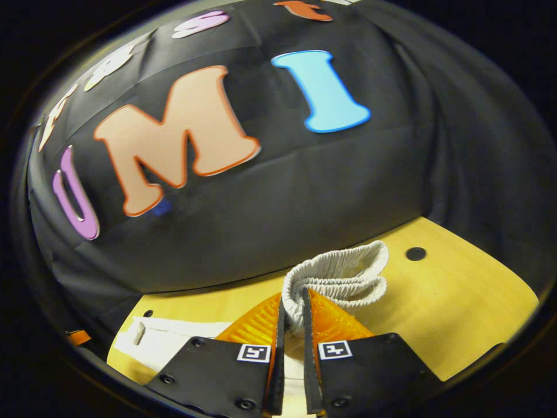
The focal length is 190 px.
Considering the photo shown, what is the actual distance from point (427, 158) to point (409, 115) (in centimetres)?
15.6

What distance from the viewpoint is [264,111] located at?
36.5 cm

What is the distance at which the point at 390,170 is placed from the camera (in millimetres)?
416

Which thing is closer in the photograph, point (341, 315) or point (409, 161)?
point (341, 315)

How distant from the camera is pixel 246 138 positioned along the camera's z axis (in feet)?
1.250

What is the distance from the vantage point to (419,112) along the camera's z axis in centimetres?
36.3

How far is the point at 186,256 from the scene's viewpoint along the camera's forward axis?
1.538ft

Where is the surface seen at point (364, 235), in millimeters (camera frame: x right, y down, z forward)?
(247, 88, 493)

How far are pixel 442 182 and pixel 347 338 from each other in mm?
646

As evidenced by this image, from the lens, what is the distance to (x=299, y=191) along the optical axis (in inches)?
16.83

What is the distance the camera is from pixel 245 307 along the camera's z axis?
16.28 inches

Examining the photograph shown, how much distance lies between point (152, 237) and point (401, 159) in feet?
2.403

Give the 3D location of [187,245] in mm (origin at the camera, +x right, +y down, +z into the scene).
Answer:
(-249, 109, 455)

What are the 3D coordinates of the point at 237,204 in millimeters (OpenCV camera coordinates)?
(-96, -12, 429)

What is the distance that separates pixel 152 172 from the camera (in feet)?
1.220

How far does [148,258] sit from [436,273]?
776 mm

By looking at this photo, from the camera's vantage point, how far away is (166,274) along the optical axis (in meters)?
0.487

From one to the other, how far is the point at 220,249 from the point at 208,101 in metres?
0.419

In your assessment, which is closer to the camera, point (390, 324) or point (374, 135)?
point (390, 324)

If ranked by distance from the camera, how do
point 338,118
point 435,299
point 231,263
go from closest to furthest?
point 435,299
point 338,118
point 231,263

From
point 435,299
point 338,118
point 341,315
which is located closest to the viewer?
point 341,315

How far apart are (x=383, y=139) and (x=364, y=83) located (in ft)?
0.621
